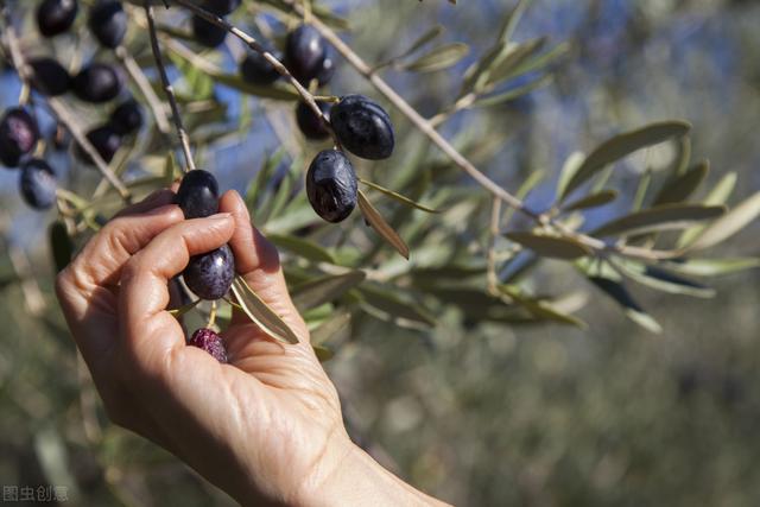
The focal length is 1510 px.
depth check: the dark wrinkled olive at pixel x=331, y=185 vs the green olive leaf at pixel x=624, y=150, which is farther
green olive leaf
